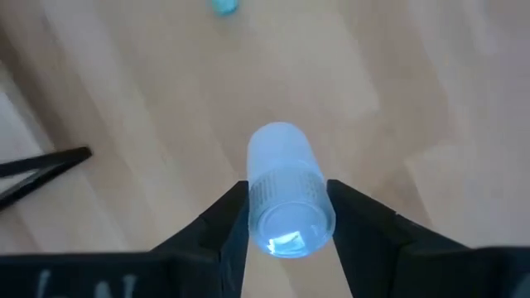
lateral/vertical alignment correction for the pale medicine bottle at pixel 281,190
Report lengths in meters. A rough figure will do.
left: 0.00 metres / up: 0.01 metres
